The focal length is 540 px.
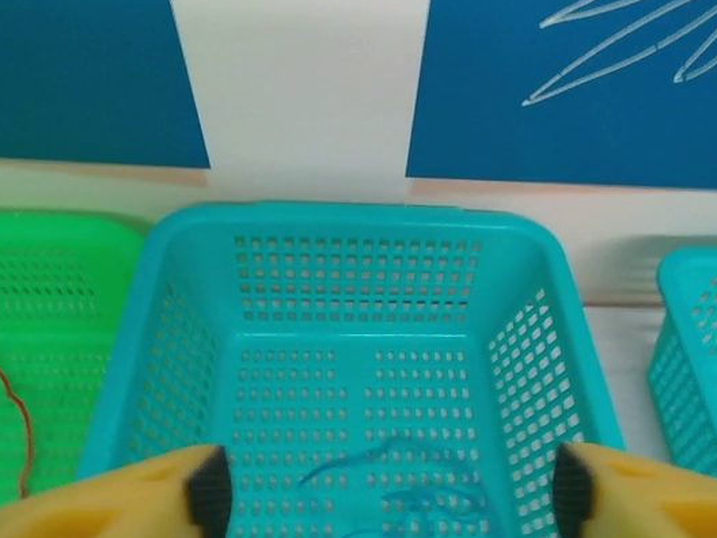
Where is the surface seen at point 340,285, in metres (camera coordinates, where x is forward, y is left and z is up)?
(0.380, 0.013, -0.012)

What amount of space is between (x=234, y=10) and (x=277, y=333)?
0.225m

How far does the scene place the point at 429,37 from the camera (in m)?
0.267

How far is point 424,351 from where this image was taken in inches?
15.80

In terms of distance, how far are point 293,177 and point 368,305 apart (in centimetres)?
10.9

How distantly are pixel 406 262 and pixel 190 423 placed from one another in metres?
0.172

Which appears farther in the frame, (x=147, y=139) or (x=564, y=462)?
(x=147, y=139)

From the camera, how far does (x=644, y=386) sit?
15.50 inches

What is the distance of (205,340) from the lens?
36.7cm

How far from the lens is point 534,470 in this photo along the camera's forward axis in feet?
1.034

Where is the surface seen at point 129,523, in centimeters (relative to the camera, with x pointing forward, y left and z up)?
(6.7, 2.9, -3.2)

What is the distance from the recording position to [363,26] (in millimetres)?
263

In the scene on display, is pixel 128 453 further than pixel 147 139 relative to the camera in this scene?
No

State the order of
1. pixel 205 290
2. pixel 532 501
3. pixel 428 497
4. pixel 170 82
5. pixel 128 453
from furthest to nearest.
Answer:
1. pixel 205 290
2. pixel 428 497
3. pixel 532 501
4. pixel 170 82
5. pixel 128 453

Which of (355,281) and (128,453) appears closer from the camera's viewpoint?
(128,453)

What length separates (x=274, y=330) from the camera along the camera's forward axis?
403mm

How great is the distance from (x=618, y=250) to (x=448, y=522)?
23.4cm

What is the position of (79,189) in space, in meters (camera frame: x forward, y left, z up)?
(0.356, 0.182, 0.052)

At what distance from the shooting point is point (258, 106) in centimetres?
30.3

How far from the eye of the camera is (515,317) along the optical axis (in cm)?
36.1

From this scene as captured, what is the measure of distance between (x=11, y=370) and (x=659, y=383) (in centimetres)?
45.7

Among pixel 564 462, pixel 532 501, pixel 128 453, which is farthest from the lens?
pixel 532 501

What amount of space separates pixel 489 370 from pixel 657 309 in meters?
0.171
